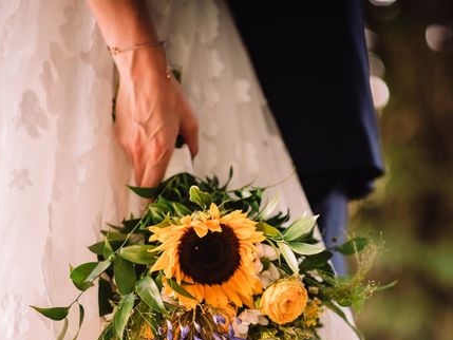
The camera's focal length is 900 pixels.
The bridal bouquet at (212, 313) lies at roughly 942 mm from the camera.
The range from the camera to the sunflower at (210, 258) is 944 mm.
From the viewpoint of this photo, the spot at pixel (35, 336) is 963 mm away.
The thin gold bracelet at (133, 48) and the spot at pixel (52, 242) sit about 239 mm from each other.
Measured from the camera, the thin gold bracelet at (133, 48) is 1031 mm away.
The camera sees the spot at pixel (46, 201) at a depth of 1005 mm.
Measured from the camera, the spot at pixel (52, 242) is 998 mm away.
